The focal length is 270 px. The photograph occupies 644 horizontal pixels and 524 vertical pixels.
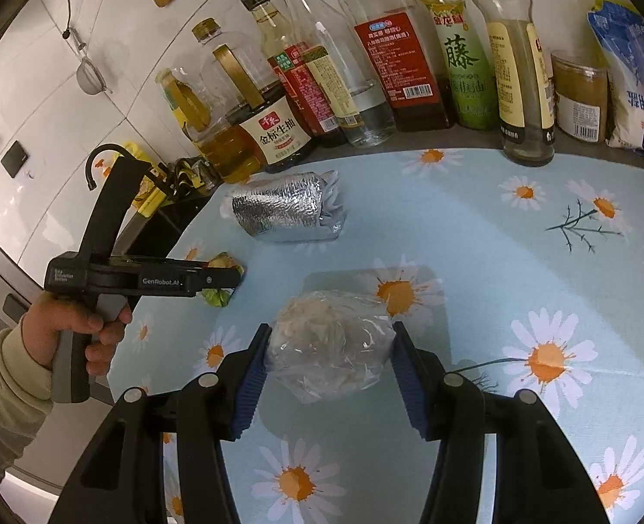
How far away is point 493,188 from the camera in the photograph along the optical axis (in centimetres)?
17.4

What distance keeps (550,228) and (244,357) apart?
0.644ft

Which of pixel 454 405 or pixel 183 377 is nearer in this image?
pixel 454 405

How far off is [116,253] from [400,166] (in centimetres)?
82.6

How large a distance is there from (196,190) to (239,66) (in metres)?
0.37

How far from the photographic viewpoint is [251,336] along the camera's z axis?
204 mm

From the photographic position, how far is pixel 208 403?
0.06m

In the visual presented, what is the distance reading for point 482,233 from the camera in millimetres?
158

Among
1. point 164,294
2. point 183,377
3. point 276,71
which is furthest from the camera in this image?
point 276,71

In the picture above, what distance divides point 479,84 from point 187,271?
1.011ft

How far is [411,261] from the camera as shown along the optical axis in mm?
175

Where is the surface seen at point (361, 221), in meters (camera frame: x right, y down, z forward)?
(0.033, -0.035, 0.223)

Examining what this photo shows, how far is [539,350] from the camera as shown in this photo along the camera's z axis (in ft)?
0.33

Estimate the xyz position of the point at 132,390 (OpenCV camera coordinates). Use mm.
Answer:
(-61, 41, 62)

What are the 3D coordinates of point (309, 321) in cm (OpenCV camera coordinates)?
(-0.5, 2.2, 9.8)

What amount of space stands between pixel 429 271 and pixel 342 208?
113mm

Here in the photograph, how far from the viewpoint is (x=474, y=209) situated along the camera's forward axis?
0.17 m

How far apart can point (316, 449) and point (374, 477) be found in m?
0.04

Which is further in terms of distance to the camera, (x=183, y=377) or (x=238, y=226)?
(x=238, y=226)

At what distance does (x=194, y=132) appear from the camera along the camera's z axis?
36.7 centimetres

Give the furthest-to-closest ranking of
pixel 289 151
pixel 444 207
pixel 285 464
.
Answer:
pixel 289 151, pixel 444 207, pixel 285 464

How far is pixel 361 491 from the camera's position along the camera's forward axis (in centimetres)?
10.0

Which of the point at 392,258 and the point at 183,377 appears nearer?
the point at 392,258
